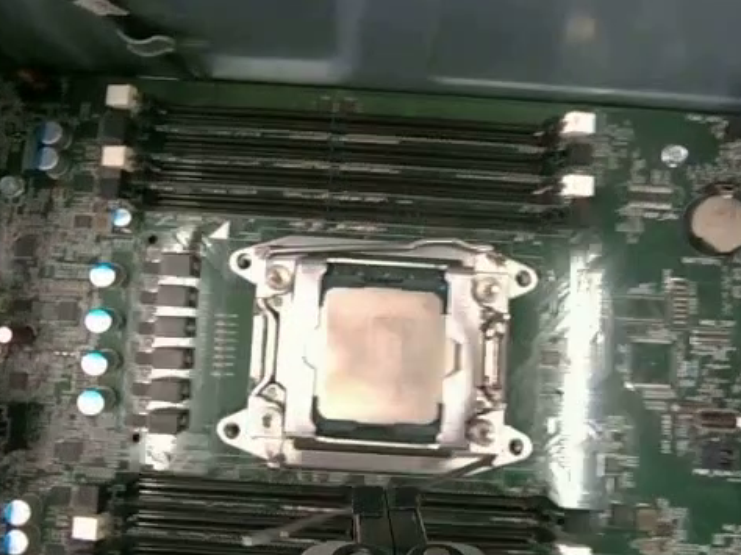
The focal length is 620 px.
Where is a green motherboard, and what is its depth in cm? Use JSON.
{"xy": [651, 346], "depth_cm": 20.9}
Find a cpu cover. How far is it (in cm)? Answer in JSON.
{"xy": [385, 257], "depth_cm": 20.8}
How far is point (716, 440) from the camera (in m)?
0.21
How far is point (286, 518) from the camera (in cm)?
20.1
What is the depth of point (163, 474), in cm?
20.2
